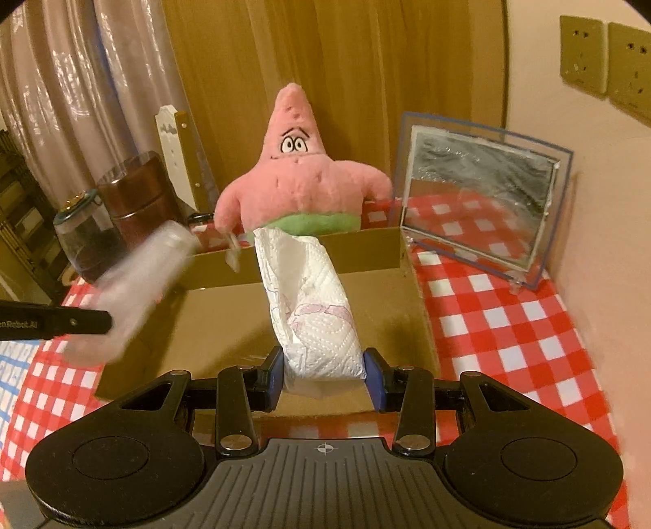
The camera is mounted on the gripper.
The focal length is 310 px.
| width across the white cloth at column 313, row 322 | 1.7 inches |
| true distance the shallow cardboard box at column 213, row 324 to the brown metal canister at column 136, row 191 | 8.4 inches |
| farthest of the white cloth at column 313, row 322 and the brown metal canister at column 136, row 191 | the brown metal canister |
| distance from camera to the shallow cardboard box at column 213, row 324 | 14.4 inches |
